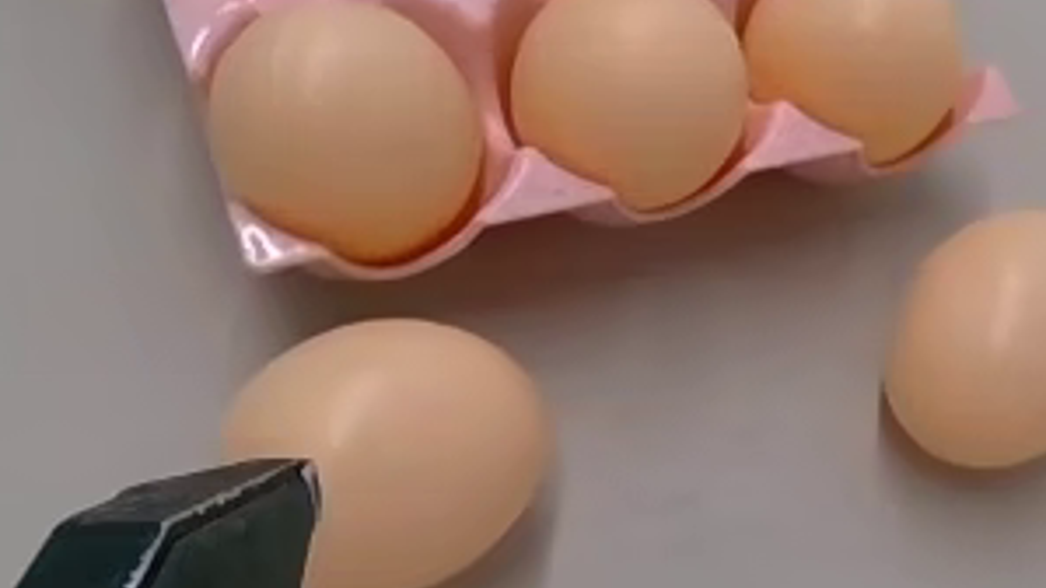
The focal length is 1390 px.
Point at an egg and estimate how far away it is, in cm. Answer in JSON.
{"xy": [425, 421], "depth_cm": 18.3}
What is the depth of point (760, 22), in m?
0.234
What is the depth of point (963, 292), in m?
0.217
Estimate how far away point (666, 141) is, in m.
0.212
